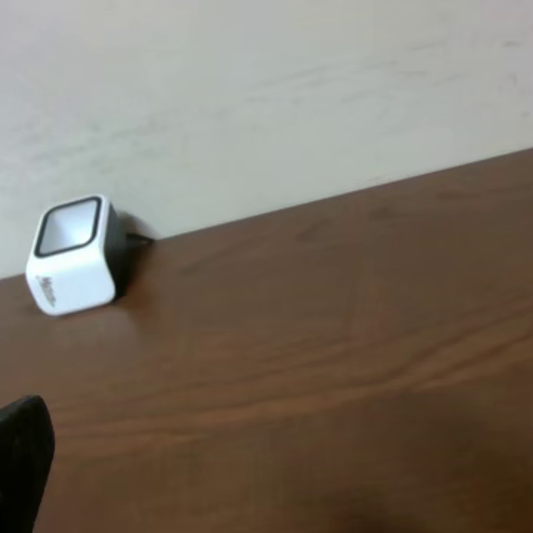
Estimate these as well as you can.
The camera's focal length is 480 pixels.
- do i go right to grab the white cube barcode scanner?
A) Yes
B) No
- B)
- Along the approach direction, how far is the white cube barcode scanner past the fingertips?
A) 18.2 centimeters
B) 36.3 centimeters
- B)
